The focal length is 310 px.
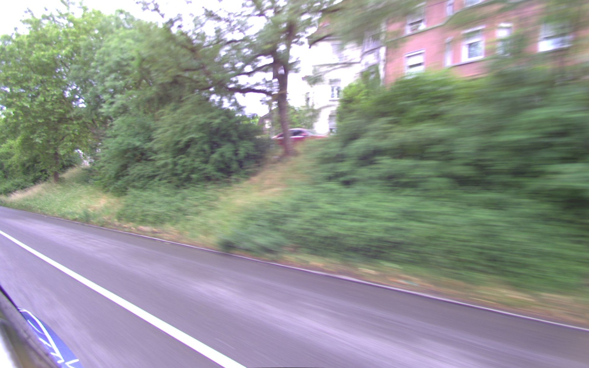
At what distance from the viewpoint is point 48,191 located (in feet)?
94.7

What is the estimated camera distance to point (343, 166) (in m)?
7.98

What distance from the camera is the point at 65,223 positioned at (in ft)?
51.5

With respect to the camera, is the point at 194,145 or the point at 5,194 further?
the point at 5,194

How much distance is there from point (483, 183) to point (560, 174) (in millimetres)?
1100

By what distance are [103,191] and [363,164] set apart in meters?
18.4

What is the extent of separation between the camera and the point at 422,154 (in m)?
7.28

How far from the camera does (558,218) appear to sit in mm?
4768

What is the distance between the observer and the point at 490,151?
5651 mm

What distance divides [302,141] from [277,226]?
26.6 ft

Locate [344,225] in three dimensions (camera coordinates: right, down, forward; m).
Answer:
(1.11, 0.86, 6.30)

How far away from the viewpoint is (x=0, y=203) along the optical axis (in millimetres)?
31819

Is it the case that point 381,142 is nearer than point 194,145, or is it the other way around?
point 381,142

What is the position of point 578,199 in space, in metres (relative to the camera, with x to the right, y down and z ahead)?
(4.38, 0.25, 4.65)

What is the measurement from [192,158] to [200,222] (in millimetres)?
3086

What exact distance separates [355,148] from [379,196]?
2.26 metres

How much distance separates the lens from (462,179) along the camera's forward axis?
607 centimetres

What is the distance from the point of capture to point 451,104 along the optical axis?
24.9ft

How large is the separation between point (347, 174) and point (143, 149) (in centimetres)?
1184

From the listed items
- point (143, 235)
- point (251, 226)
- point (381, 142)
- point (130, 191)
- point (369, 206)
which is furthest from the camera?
point (130, 191)

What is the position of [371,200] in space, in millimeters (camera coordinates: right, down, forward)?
(1784, 364, 6682)

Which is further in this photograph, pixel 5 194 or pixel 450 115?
pixel 5 194

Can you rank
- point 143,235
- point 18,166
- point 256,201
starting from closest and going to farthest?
1. point 256,201
2. point 143,235
3. point 18,166
